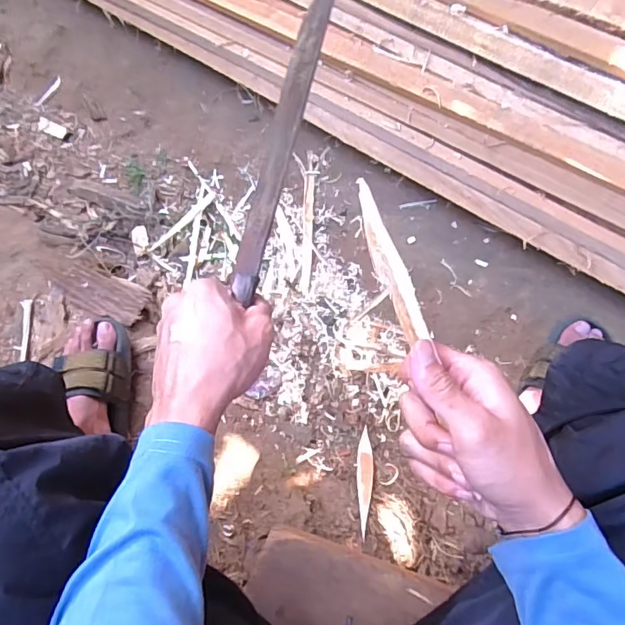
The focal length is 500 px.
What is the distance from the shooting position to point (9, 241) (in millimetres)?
896

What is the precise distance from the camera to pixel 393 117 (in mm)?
702

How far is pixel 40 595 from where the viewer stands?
27.2 cm

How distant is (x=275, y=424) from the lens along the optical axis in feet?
2.611

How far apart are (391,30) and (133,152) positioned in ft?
1.911

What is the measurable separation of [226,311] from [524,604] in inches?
10.86

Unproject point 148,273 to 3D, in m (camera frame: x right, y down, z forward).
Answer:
(-0.297, -0.071, 0.899)

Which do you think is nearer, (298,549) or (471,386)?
(471,386)

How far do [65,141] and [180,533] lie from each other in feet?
3.201

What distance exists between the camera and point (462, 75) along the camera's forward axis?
0.652 meters

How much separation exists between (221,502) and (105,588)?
440mm

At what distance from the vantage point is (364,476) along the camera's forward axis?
769 millimetres

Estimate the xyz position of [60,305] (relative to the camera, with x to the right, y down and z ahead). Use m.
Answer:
(-0.404, -0.011, 0.795)

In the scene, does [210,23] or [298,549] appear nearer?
[298,549]

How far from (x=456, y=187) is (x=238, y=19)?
0.415 meters

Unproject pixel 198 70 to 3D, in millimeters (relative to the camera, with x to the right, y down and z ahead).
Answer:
(-217, -462, 945)

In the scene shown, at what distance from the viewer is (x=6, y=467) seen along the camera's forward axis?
286mm

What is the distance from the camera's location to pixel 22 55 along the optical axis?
1078 mm

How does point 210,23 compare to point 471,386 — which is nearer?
point 471,386

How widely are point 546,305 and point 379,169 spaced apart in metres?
0.344

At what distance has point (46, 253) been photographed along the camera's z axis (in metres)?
0.856

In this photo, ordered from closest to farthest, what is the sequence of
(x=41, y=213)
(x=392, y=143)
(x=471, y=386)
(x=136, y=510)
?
1. (x=136, y=510)
2. (x=471, y=386)
3. (x=392, y=143)
4. (x=41, y=213)

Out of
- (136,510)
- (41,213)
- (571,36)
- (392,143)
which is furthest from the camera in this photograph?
(41,213)
